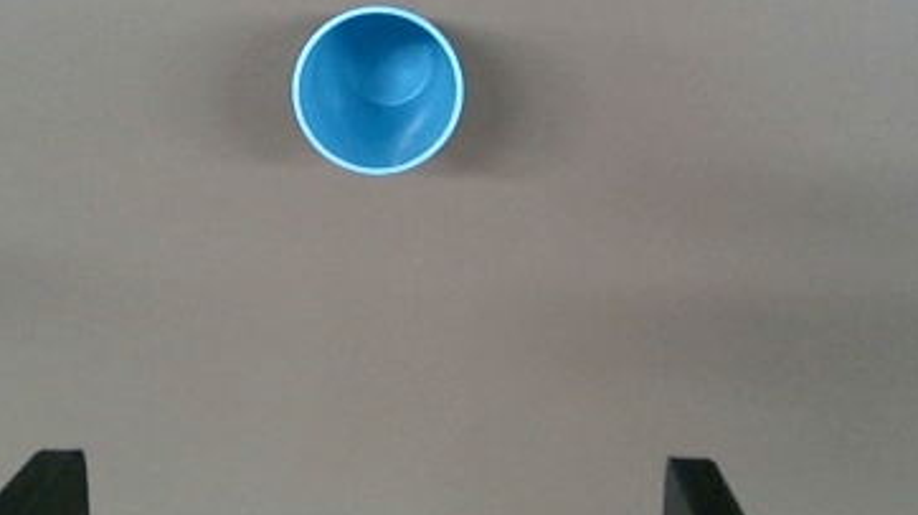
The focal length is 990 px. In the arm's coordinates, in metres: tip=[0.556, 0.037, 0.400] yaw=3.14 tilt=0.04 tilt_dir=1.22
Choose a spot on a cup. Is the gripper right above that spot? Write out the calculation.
Cup: at (379, 84)
Going straight down, the gripper lands at: (429, 149)
Offset right in the picture ≈ -0.031 m
Offset up in the picture ≈ 0.019 m
Picture right, in the arm's axes = (cos(yaw), sin(yaw)) = (cos(3.14), sin(3.14)) = (-1.000, 0.002)
Picture up, in the arm's axes = (-sin(yaw), cos(yaw)) = (-0.002, -1.000)
Move = offset right * picture right + offset up * picture up = -0.031 * (-1.000, 0.002) + 0.019 * (-0.002, -1.000) = (0.031, -0.019) m
Goal = tip + move = (0.556, 0.037) + (0.031, -0.019) = (0.587, 0.018) m
Distance to move = sqrt(0.031^2 + (-0.019)^2) = 0.036 m
Lined up (within 0.02 m)? 0.036 >= 0.02, so no
